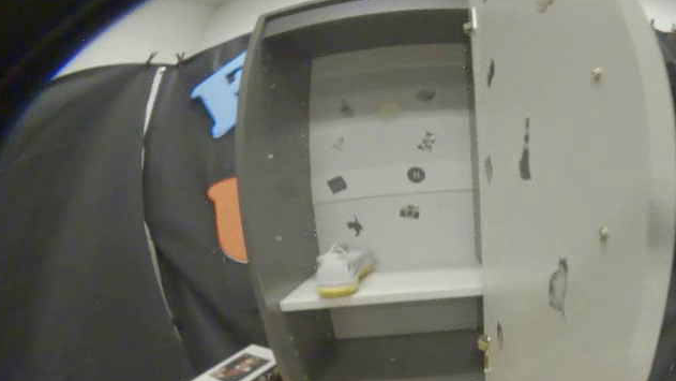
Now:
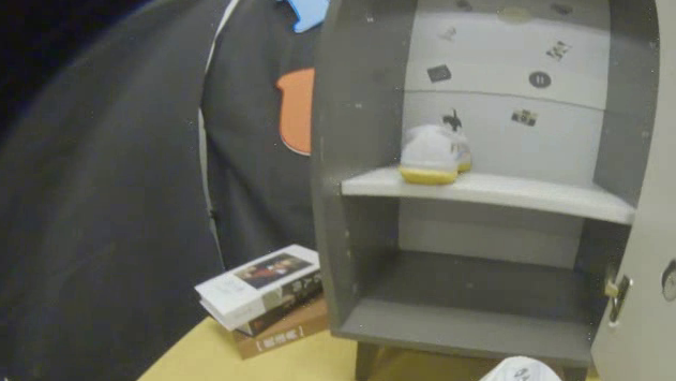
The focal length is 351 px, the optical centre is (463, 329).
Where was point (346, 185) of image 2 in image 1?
[283, 303]
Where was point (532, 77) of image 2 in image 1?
[410, 173]
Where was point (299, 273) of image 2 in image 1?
[261, 369]
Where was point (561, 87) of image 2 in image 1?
[434, 177]
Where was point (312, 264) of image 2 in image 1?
[269, 361]
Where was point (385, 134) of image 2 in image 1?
[305, 245]
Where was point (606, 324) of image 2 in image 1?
[486, 371]
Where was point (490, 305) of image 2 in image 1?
[407, 372]
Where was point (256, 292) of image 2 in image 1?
out of view
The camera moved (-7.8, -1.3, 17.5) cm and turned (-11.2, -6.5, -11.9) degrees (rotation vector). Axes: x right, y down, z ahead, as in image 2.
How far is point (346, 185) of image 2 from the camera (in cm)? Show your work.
In image 1: (283, 303)
Lens distortion: too large to triangulate
Depth by eye ≈ 37.3 cm
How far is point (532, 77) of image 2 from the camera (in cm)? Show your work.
In image 1: (410, 173)
Lens distortion: too large to triangulate
Depth by eye ≈ 43.7 cm
